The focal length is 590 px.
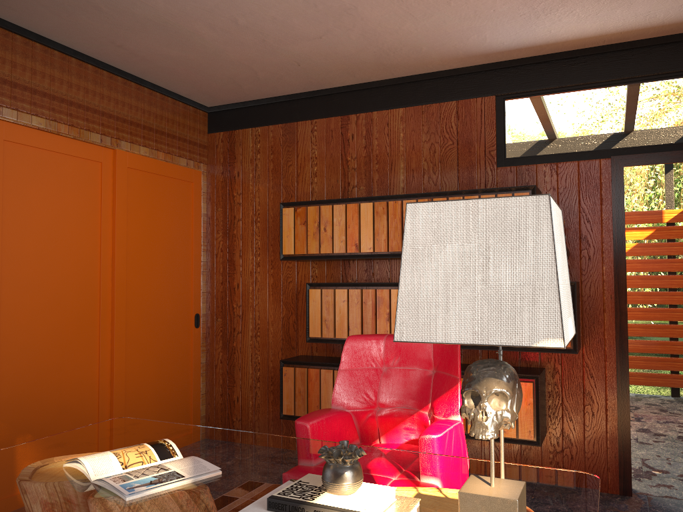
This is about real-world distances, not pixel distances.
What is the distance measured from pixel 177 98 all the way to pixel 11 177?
1453 millimetres

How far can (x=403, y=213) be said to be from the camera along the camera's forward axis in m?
3.60

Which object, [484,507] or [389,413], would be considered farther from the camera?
[389,413]

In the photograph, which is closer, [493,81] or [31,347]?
[31,347]

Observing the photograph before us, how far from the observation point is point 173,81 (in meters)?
4.03

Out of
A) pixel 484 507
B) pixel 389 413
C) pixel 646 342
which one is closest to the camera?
pixel 484 507

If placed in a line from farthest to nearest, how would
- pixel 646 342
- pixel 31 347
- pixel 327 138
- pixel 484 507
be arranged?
pixel 646 342, pixel 327 138, pixel 31 347, pixel 484 507

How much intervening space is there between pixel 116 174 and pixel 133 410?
154 centimetres

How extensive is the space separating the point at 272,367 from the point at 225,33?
7.56ft

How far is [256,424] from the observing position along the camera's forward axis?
4.35 m

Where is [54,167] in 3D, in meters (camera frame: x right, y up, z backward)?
(-1.66, 0.51, -3.41)

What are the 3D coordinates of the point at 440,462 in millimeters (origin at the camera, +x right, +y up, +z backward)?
(315, -656, -1880)

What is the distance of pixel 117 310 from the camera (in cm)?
376

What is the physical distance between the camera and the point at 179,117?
433 centimetres

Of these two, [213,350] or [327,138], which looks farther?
[213,350]

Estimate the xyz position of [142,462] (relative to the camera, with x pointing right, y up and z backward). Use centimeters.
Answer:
(-62, -64, -184)

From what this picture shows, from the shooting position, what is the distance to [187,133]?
4.41 metres

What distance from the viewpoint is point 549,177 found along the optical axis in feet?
11.7

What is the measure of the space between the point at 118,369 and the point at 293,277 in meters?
1.32

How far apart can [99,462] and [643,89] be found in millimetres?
3336

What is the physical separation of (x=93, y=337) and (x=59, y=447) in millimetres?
1666

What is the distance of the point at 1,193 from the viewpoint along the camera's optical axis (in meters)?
3.10

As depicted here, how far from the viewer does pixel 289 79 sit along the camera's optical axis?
399cm
